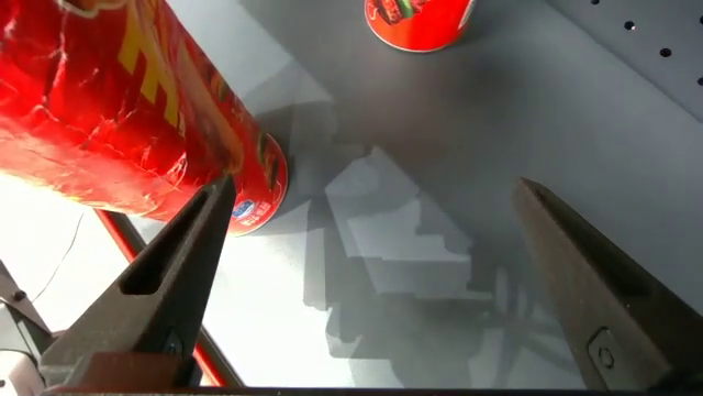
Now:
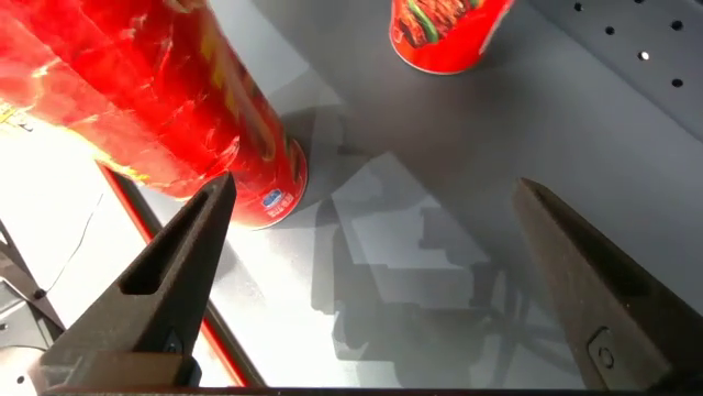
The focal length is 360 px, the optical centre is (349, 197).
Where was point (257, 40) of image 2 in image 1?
[230, 35]
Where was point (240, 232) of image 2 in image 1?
hidden
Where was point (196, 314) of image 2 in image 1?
on the gripper
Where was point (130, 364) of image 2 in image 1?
on the gripper
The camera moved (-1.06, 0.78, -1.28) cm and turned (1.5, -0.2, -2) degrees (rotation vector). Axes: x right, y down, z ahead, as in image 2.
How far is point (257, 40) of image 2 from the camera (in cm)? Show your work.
In image 1: (230, 35)
Lens distortion: small
Without the rotation = (230, 35) rotated by (-1.5, 0.2, 2) degrees = (238, 42)
Parallax in x = 238 - 257 = -19 px
Pixels from centre = 238 - 349 = -111 px
Depth = (focal length * move right - pixels from centre * move ahead) / parallax = (360 * (-1.06) - (-111) * (-1.28)) / (-19) = (-381.6 - 142.08) / (-19) = -523.68 / (-19) = 27.6 cm
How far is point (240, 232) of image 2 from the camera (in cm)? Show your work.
In image 1: hidden, so can't triangulate
Depth by eye ~ 23.3 cm
